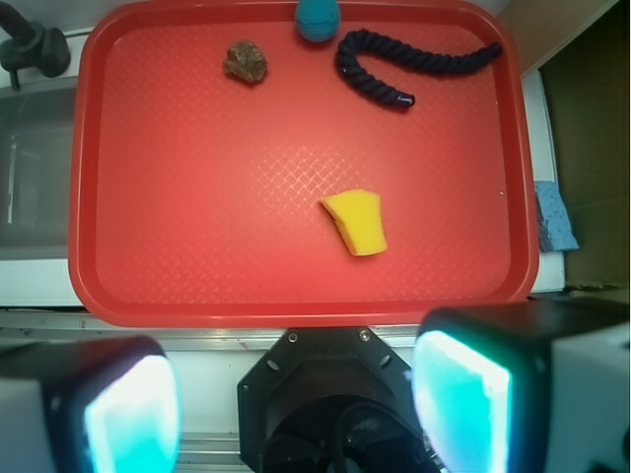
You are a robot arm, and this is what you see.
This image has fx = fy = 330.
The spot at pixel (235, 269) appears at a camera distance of twenty-eight centimetres.
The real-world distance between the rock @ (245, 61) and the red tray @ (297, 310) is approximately twenty-two centimetres.
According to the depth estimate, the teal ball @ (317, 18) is twenty-seven centimetres from the camera.
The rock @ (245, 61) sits twenty-seven centimetres from the camera.
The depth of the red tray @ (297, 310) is twenty-seven centimetres.
